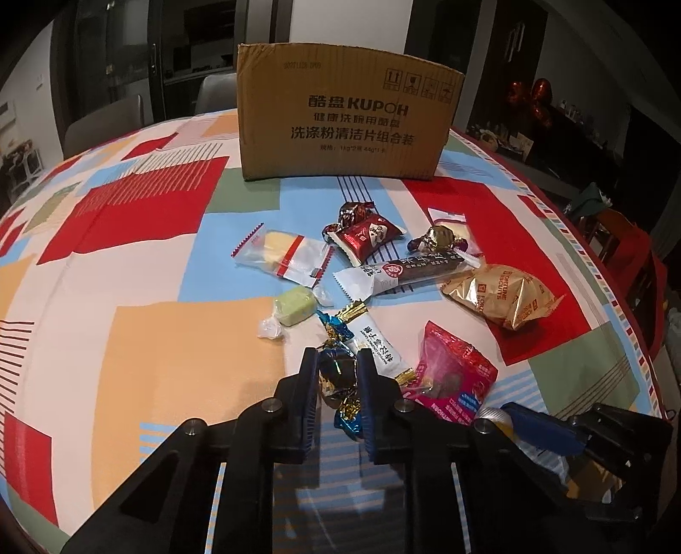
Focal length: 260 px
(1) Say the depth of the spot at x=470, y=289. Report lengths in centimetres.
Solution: 16.9
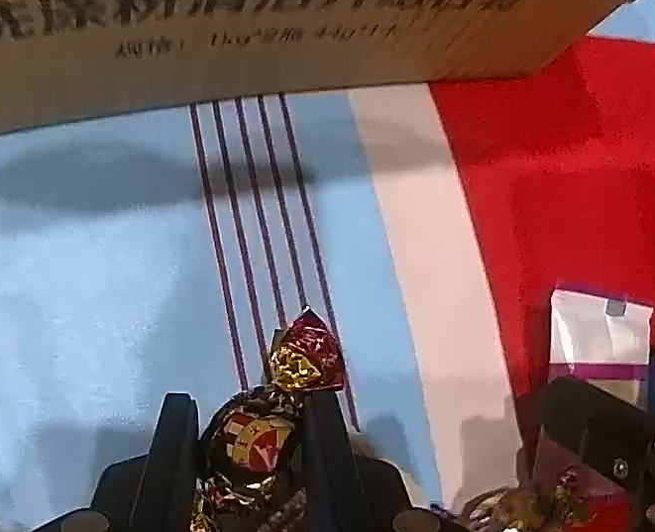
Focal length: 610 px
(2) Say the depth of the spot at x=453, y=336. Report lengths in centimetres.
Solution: 17.4
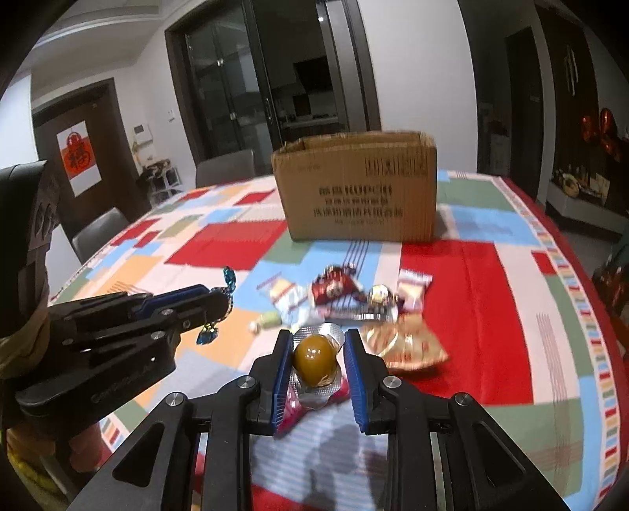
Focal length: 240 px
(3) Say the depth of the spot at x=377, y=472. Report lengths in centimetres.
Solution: 13.1
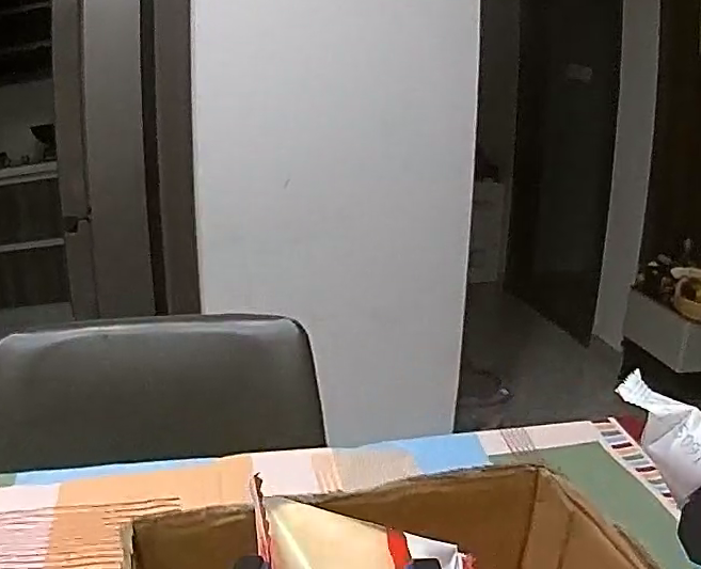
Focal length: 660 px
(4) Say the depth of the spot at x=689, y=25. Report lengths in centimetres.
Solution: 219.6
